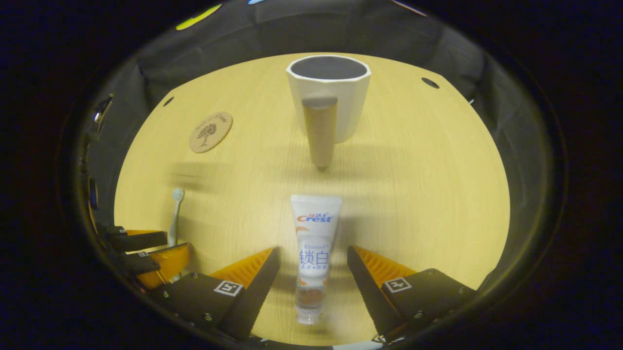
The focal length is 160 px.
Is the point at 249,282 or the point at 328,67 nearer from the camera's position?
the point at 249,282

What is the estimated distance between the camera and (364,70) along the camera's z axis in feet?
0.349

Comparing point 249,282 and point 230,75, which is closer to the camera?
point 249,282

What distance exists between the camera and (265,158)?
186 millimetres

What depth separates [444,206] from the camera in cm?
14.2

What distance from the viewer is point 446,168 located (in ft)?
0.523

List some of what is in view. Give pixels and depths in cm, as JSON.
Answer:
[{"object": "toothpaste", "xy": [313, 247], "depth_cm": 12.6}, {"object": "cup", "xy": [331, 89], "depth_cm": 10.2}]

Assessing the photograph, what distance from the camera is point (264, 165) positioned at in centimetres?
18.3

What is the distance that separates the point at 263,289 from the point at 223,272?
0.107 ft

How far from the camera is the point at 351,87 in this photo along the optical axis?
10.0 centimetres

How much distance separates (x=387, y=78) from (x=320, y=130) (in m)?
0.296

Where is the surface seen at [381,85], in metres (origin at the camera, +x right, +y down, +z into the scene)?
(0.134, -0.206, 0.229)

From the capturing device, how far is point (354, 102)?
12.0 cm

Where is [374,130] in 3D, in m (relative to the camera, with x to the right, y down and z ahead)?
(0.082, -0.074, 0.188)

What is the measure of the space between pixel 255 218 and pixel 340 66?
0.700ft

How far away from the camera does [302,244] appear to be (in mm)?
129

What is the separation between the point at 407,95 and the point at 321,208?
283 millimetres

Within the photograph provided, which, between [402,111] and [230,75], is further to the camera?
[230,75]
